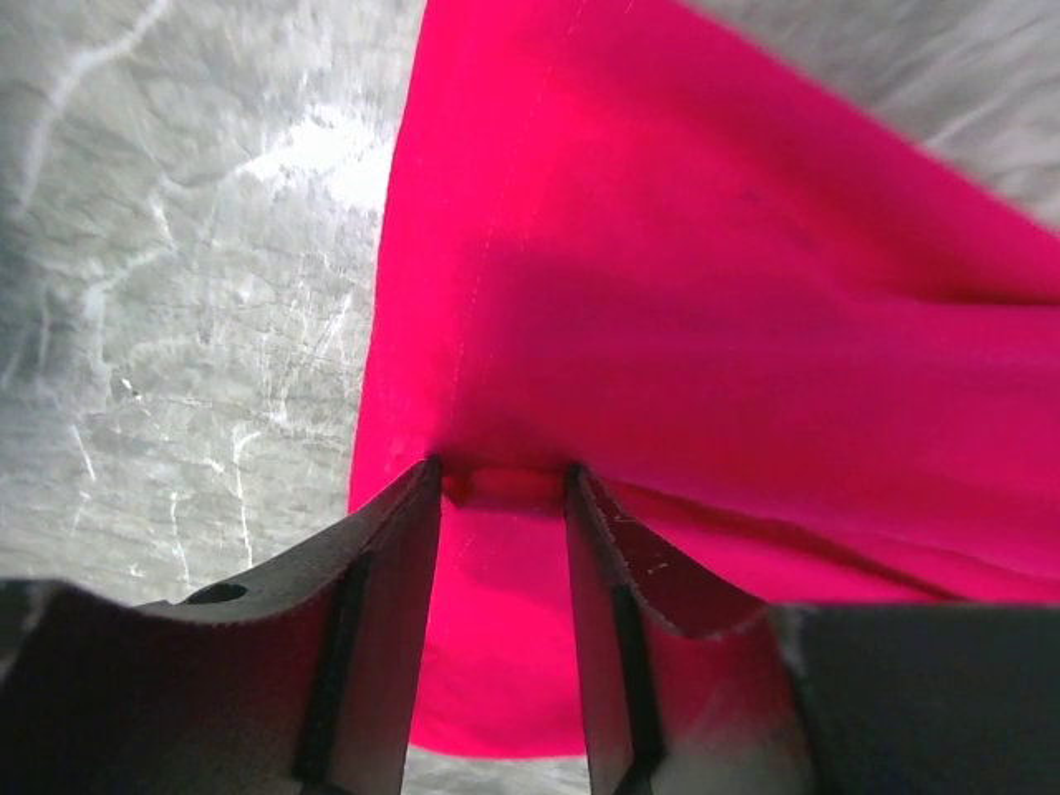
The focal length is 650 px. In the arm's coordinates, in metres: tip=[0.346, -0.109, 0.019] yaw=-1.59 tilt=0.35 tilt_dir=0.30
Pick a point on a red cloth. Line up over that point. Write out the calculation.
Red cloth: at (668, 272)
Where the gripper would land: (507, 458)
Gap right in the picture ≈ 0.032 m
Gap up in the picture ≈ 0.049 m
Picture right, in the arm's axes = (cos(yaw), sin(yaw)) = (cos(-1.59), sin(-1.59)) = (-0.019, -1.000)
Picture up, in the arm's axes = (-sin(yaw), cos(yaw)) = (1.000, -0.019)
Move = gap right · picture right + gap up · picture up = 0.032 · (-0.019, -1.000) + 0.049 · (1.000, -0.019) = (0.048, -0.033) m
Goal = tip + move = (0.346, -0.109) + (0.048, -0.033) = (0.394, -0.142) m
Length of the move = √(0.048² + (-0.033)²) = 0.058 m
Already lined up (within 0.02 m)? 0.058 ≥ 0.02, so no
